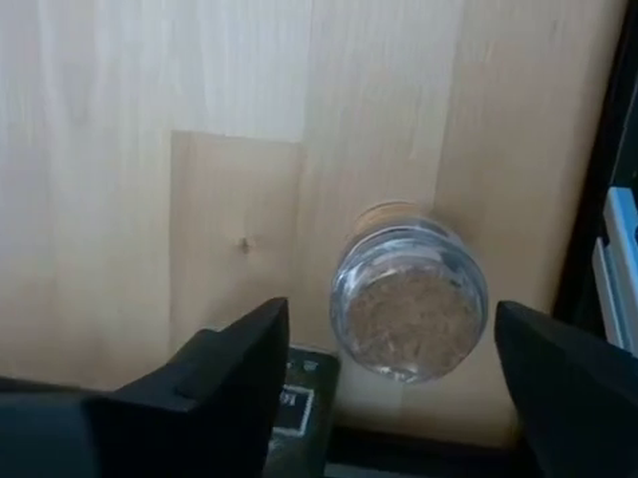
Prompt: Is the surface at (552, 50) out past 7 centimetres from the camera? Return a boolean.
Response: true

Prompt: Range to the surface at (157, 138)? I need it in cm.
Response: 15.7 centimetres

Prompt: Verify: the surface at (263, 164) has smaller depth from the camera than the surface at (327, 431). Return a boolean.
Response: false

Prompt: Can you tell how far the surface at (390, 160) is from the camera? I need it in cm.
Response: 14.9 centimetres

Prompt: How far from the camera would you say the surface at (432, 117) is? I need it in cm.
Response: 14.4 centimetres

